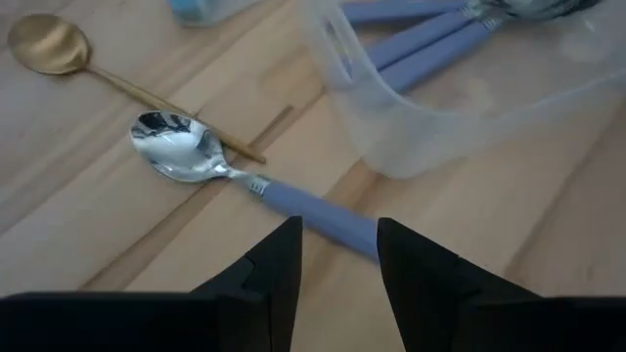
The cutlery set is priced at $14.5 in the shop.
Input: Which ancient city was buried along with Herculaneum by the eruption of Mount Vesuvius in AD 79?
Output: Pompeii
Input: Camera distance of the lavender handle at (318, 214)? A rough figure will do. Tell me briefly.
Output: Roughly 17 cm.
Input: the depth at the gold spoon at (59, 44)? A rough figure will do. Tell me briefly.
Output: 20 cm, roughly.
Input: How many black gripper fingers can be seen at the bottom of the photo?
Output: There are two black gripper fingers.
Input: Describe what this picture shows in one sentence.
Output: A gold spoon and a silver spoon with a lavender handle lie on a wooden surface beside a clear plastic container holding more lavender-handled utensils, with a black gripper in the foreground.
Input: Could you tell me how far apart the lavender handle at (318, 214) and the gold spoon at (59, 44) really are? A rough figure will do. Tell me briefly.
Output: Close to 19 cm.
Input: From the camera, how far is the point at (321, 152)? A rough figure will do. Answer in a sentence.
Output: The camera is 18 cm from the point at (321, 152).
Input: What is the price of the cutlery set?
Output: $14.5
